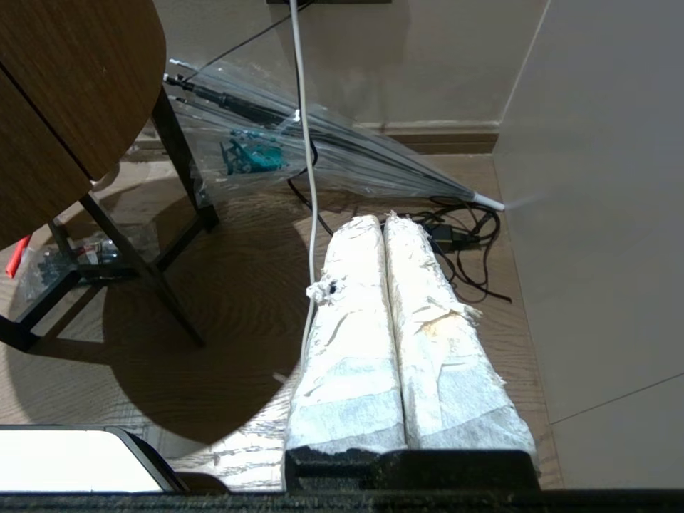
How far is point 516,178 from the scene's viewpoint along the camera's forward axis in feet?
2.558

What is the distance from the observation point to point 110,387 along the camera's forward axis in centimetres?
70.6

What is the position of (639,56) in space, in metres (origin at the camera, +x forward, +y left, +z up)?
(0.447, -0.292, 0.197)

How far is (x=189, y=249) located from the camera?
0.810m

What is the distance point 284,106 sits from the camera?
74.1 cm

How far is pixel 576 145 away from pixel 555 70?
127 millimetres

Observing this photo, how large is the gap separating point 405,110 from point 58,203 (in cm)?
62.2

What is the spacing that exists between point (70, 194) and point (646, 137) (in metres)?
0.509

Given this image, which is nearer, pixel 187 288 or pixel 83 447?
pixel 83 447

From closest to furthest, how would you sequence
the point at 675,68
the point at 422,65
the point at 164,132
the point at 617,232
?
the point at 675,68, the point at 617,232, the point at 164,132, the point at 422,65

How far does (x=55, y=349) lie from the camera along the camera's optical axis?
2.393 feet

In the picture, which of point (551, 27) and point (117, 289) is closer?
point (551, 27)

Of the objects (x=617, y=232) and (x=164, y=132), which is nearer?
(x=617, y=232)

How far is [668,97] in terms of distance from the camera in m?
0.408

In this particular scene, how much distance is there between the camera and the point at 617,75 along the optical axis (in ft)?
1.586

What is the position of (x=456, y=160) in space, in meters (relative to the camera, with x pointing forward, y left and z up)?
(0.878, -0.218, 0.183)

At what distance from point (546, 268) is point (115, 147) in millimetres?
585

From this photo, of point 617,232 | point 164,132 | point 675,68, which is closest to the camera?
point 675,68

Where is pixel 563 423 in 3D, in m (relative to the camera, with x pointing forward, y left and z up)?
(0.636, -0.310, -0.234)

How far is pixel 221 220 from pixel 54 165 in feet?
1.725

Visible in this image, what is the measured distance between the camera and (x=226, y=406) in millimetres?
698

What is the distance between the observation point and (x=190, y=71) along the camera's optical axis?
71.8cm

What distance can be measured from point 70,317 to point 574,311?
30.31 inches
